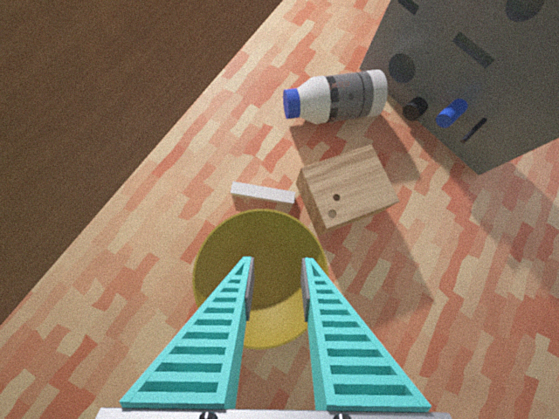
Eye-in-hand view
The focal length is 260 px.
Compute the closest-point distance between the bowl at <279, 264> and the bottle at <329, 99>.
Approximately 0.110 m

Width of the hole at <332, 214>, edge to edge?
Approximately 0.008 m

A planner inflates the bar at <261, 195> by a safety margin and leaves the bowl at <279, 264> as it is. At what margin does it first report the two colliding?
Approximately 0.031 m

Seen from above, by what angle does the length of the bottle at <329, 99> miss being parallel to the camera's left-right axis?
Approximately 11°

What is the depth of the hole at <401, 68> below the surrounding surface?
Approximately 0.013 m

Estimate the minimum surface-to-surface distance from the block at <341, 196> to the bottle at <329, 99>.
Approximately 0.045 m

